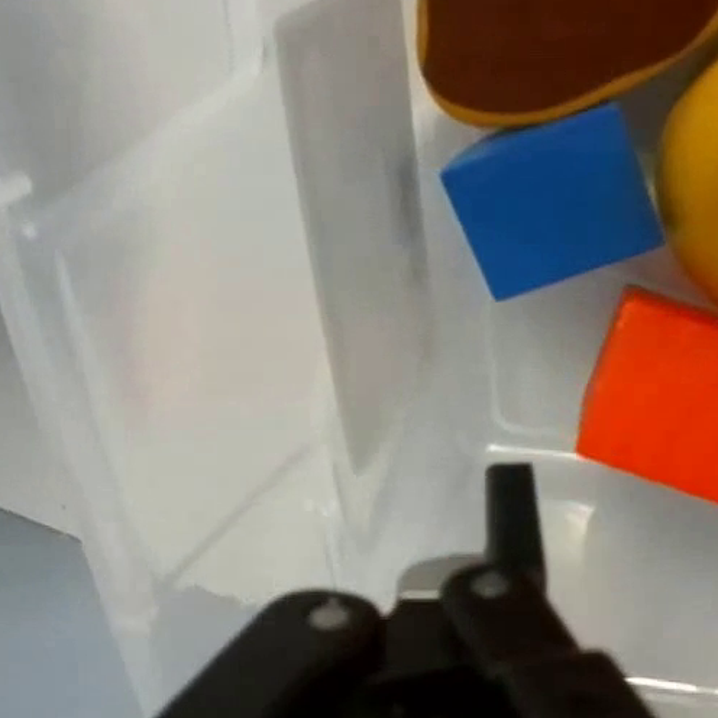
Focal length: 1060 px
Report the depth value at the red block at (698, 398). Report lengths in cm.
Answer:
22.7
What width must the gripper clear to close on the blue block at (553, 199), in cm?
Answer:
3.7
